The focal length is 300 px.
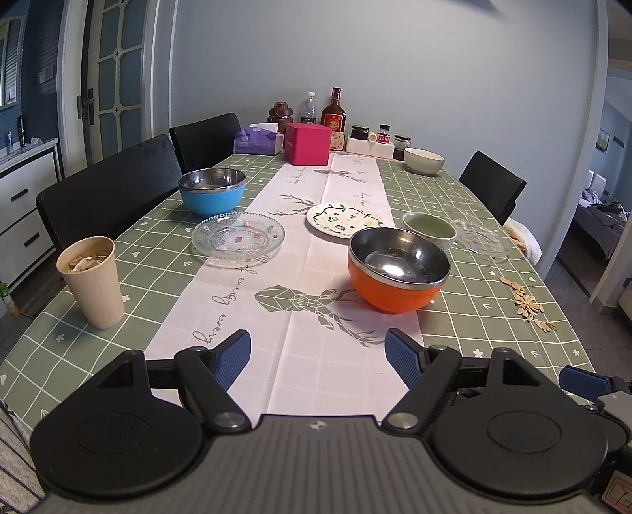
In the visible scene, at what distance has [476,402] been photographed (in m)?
0.061

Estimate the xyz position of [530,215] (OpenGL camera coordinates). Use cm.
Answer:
(112.2, 25.7, -123.5)

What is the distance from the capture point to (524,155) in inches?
42.41

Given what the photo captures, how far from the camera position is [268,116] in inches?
44.72

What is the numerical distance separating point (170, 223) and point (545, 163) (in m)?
1.580

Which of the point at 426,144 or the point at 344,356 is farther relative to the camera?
the point at 426,144

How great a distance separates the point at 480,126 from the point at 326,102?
68.4cm

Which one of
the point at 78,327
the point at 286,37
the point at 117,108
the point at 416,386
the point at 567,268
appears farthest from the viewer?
the point at 567,268

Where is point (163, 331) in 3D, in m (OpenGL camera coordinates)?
(-0.172, -0.075, -0.294)

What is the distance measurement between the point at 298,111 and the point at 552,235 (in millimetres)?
1499

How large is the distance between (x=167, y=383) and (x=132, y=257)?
39.4 cm

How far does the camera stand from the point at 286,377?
270 mm

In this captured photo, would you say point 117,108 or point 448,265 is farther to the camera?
point 117,108

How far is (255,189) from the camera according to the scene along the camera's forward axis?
0.672m

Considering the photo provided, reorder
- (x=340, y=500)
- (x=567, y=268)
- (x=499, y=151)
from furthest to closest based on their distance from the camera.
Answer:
(x=567, y=268) > (x=499, y=151) > (x=340, y=500)

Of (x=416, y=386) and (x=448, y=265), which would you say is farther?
(x=448, y=265)

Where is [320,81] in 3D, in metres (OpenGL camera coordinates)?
(0.017, 0.746, -1.037)

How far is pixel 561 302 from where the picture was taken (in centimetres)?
169.1

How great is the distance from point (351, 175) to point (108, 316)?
2.391ft

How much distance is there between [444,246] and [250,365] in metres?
0.347

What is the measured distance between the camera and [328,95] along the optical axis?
1067mm

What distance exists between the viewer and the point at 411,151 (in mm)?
982

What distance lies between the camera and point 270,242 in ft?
1.520
